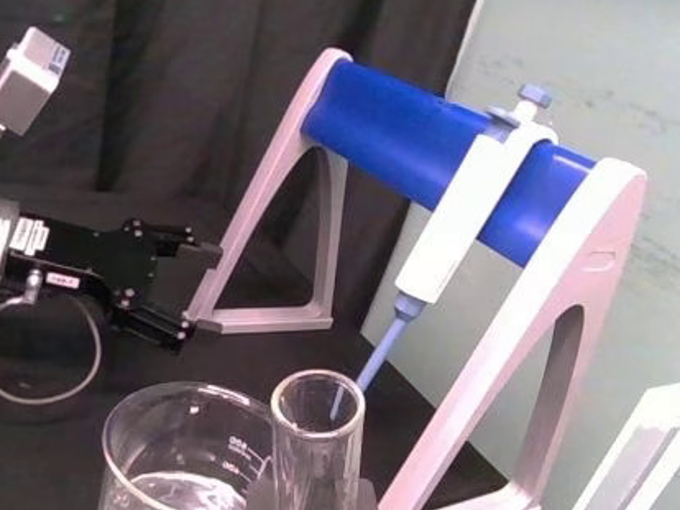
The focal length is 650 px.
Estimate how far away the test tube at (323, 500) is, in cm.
13.2
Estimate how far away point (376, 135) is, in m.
0.485
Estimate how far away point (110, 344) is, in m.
0.566
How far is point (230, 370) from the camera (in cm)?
58.4
